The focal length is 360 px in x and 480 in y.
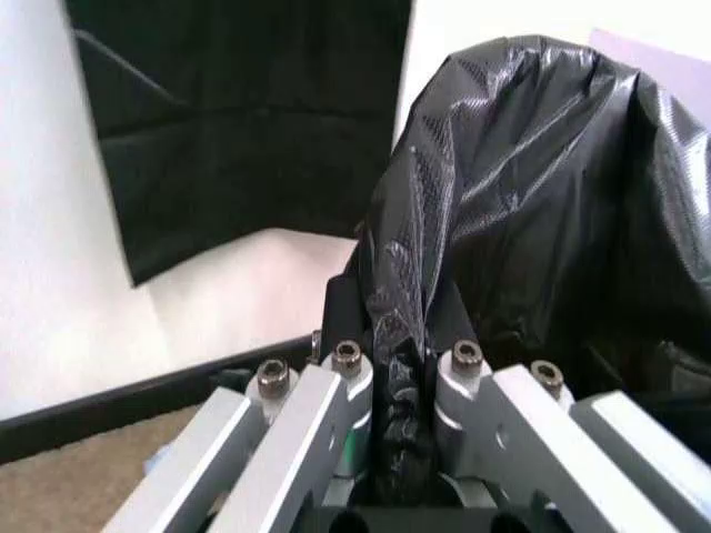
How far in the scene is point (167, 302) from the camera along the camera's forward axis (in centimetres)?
44.1

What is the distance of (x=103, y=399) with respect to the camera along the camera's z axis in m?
0.455

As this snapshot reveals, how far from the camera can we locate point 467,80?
0.131 metres

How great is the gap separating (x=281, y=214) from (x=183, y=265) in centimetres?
12.6

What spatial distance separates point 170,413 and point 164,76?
35.8 cm

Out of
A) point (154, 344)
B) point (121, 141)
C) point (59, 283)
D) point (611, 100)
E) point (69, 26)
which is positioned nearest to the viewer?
point (611, 100)

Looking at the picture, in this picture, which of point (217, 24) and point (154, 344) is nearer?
point (217, 24)

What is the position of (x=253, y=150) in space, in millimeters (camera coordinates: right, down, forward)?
(-103, -92, 373)

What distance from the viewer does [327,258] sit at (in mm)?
520

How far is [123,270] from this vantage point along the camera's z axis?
0.401m

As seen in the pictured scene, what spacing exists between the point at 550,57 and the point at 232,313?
439 mm

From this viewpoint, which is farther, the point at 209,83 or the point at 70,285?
the point at 70,285

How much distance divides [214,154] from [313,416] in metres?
0.328

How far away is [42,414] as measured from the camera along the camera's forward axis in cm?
42.9

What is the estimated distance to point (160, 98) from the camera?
30.9 centimetres

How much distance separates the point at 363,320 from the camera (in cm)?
10.9

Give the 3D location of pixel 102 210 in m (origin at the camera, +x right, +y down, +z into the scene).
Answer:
(-0.255, -0.044, 0.364)
